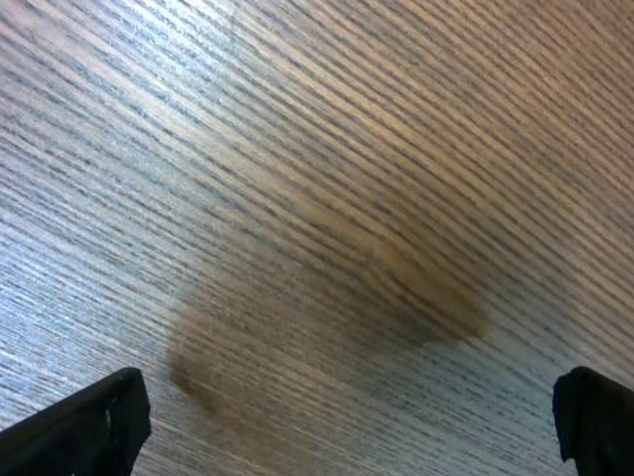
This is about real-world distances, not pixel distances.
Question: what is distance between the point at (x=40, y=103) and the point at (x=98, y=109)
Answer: 1.3 cm

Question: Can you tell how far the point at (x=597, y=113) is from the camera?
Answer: 10.4 cm

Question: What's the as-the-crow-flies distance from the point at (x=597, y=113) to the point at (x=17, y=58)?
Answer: 14.0 cm

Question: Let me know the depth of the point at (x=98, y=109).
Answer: 10.4 cm

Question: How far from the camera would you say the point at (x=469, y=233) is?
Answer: 10.8 cm

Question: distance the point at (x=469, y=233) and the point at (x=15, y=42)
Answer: 11.5 cm

